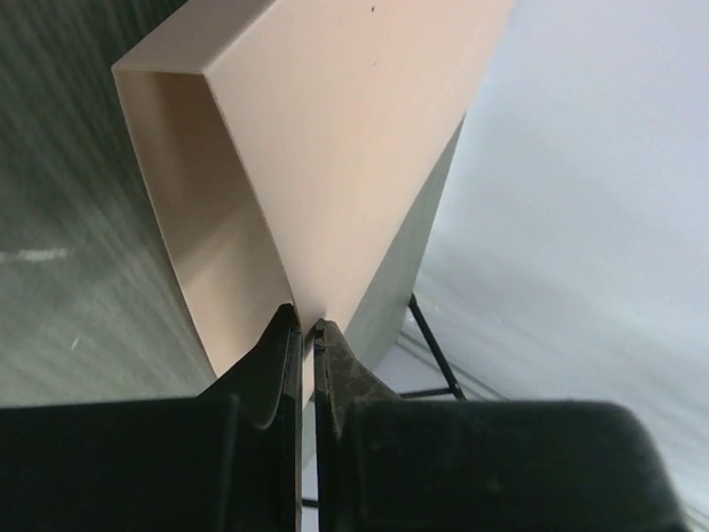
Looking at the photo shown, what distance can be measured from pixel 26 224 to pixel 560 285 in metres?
0.546

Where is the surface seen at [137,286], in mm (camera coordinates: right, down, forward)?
(-74, 7, 163)

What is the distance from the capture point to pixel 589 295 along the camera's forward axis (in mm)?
551

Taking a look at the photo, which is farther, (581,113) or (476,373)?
(476,373)

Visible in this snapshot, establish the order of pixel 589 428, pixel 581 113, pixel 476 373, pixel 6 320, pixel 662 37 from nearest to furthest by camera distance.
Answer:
1. pixel 589 428
2. pixel 6 320
3. pixel 662 37
4. pixel 581 113
5. pixel 476 373

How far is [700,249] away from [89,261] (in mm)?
472

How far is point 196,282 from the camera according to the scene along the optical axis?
0.576 feet

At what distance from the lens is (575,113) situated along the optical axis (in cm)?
39.9

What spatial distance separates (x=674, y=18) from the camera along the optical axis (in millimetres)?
318

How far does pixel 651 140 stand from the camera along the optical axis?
383 mm

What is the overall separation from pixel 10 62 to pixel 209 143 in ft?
0.177

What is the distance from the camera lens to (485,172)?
0.493 meters

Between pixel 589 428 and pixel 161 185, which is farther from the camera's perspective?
pixel 161 185

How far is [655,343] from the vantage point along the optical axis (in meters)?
0.553

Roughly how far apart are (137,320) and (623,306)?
51.1cm

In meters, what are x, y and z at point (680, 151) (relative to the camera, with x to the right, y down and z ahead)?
(0.240, -0.084, 0.378)

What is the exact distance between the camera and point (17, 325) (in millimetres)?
126
